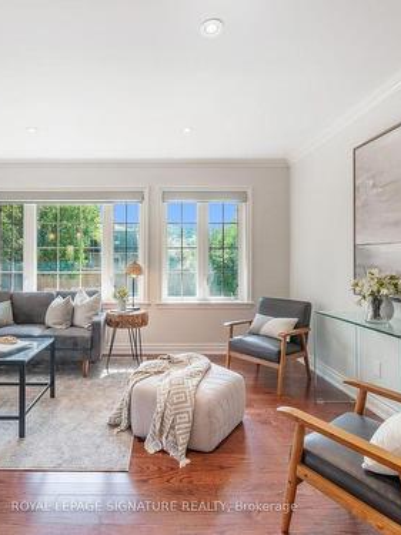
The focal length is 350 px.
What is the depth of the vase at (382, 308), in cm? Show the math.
Edges: (366, 309), (394, 309)
Physical size ≈ 19.5 cm
Apparent size = 394 - 366 = 28 px
Distance from the camera = focal length · physical size / apparent size = 350 · 19.5 / 28 = 243.8 cm
